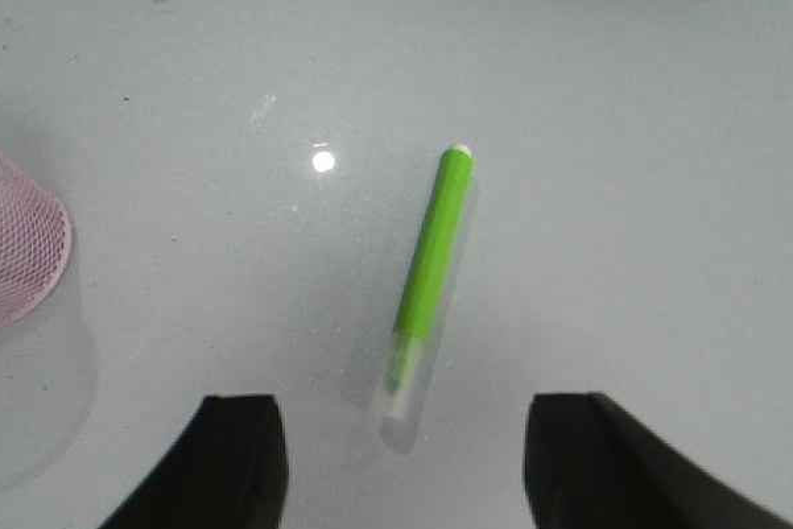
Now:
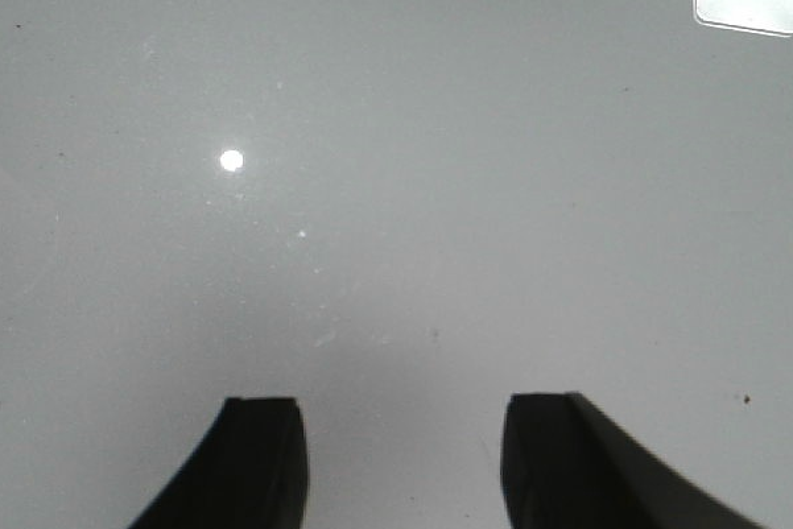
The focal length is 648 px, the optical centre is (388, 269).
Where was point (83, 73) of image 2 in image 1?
[191, 141]
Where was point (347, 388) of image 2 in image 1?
[492, 506]
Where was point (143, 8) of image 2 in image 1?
[248, 64]
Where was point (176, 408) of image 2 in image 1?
[302, 526]
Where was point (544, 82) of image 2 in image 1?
[709, 121]
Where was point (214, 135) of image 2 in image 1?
[329, 205]
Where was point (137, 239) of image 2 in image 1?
[254, 328]
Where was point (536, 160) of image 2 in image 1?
[704, 219]
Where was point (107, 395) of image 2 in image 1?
hidden
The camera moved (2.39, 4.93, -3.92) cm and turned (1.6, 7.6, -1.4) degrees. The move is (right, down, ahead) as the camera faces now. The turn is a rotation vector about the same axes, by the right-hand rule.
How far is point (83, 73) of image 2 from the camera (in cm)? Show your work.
Match in image 1: (191, 141)
Lens distortion: small
Corrected for the turn = (191, 141) rotated by (-1.6, -7.6, 1.4) degrees = (97, 148)
Parallax in y = 148 - 73 = 75 px
Pixels from centre = 148 - 269 = -121 px
Depth = (focal length · move down - pixels from centre · move ahead) / parallax = (648 · 4.93 - (-121) · (-3.92)) / 75 = (3194.64 - 474.32) / 75 = 2720.32 / 75 = 36.3 cm
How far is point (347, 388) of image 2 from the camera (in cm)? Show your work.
Match in image 1: (492, 506)
Lens distortion: small
Corrected for the turn = (492, 506) rotated by (-1.6, -7.6, 1.4) degrees = (400, 525)
Parallax in y = 525 - 388 = 137 px
Pixels from centre = 525 - 269 = 256 px
Depth = (focal length · move down - pixels from centre · move ahead) / parallax = (648 · 4.93 - 256 · (-3.92)) / 137 = (3194.64 - (-1003.52)) / 137 = 4198.16 / 137 = 30.6 cm
